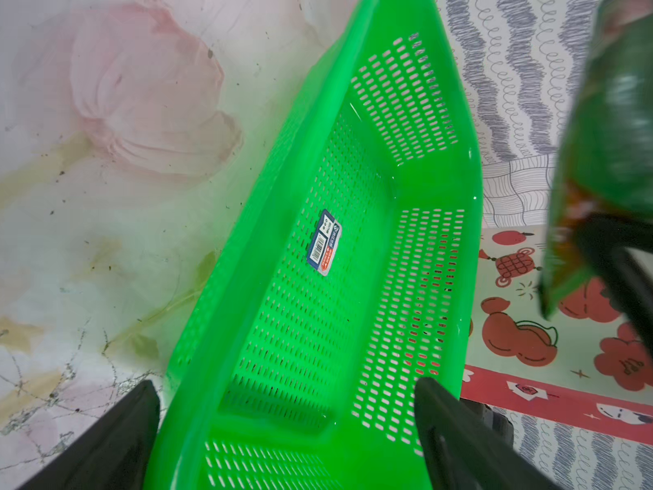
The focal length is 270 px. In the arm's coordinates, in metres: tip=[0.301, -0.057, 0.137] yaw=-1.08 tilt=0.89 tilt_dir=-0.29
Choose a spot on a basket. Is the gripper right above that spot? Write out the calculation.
Basket: pixel (304, 351)
Going straight down, the gripper lands at: (171, 336)
Error right in the picture ≈ 0.118 m
Error up in the picture ≈ -0.028 m
Picture right, in the arm's axes = (cos(yaw), sin(yaw)) = (cos(-1.08), sin(-1.08)) = (0.471, -0.882)
Picture up, in the arm's axes = (-sin(yaw), cos(yaw)) = (0.882, 0.471)
Move = error right × picture right + error up × picture up = 0.118 × (0.471, -0.882) + (-0.028) × (0.882, 0.471) = (0.031, -0.117) m
Goal = tip + move = (0.301, -0.057) + (0.031, -0.117) = (0.332, -0.174) m
Length of the move = √(0.031² + (-0.117)²) = 0.121 m
Lined up (within 0.02 m)? 0.121 ≥ 0.02, so no
